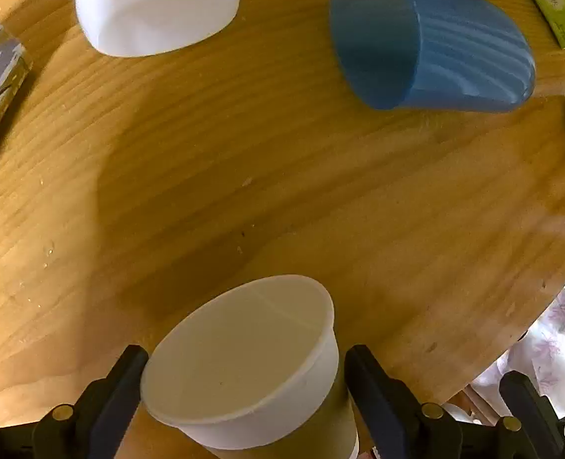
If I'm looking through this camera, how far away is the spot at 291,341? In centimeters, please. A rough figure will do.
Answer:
~8 centimetres
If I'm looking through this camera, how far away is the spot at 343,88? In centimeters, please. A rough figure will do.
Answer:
~13 centimetres
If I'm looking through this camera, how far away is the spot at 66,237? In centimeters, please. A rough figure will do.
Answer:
~11 centimetres
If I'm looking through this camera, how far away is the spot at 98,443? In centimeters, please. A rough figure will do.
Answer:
~5 centimetres
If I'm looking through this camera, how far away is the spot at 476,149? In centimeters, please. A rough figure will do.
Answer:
~15 centimetres
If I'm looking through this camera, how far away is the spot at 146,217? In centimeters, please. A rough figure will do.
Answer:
~12 centimetres
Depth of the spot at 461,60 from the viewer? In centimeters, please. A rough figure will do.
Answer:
~9 centimetres
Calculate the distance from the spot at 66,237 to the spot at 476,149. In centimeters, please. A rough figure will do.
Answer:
~22 centimetres
